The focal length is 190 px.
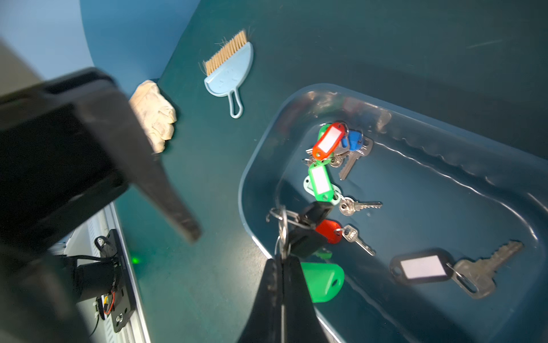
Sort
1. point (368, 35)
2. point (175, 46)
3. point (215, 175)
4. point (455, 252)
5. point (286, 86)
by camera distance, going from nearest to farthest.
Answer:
point (455, 252)
point (368, 35)
point (286, 86)
point (215, 175)
point (175, 46)

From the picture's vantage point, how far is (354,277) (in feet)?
0.656

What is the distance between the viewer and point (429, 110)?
0.645 feet

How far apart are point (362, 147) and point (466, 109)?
0.096 metres

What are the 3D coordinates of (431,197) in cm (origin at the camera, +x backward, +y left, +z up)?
(-18.0, -14.9, -2.7)

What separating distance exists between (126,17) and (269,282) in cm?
60.5

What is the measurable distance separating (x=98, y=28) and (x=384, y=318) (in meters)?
0.689

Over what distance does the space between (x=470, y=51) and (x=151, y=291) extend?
0.563 metres

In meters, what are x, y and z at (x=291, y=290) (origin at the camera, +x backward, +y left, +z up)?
(-0.071, -0.007, -0.043)

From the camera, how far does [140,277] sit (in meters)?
0.388

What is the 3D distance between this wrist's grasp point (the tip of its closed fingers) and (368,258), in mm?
143

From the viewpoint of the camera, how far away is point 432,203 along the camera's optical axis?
179 millimetres

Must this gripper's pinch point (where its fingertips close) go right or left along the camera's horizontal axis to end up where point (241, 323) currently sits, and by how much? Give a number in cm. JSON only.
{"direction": "left", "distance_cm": 4.7}

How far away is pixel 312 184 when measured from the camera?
23.3 centimetres

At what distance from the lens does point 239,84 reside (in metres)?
0.346

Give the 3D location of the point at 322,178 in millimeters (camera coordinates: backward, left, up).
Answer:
(-226, -59, -13)

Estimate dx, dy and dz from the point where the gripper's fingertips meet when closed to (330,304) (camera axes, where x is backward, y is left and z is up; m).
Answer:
(-0.065, -0.043, -0.057)

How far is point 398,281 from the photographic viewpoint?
18.1 centimetres

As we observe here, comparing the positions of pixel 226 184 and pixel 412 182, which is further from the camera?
pixel 226 184

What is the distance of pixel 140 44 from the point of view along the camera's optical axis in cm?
48.0

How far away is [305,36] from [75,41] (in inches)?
19.92

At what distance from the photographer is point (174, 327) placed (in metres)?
0.315

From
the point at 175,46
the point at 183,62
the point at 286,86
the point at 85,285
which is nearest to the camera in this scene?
the point at 286,86

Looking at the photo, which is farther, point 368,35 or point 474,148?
point 368,35

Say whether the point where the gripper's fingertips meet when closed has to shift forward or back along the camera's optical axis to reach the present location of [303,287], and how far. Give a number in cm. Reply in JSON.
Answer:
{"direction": "back", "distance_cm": 2.2}

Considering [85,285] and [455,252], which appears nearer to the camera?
[455,252]

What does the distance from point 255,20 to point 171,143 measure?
11.47 inches
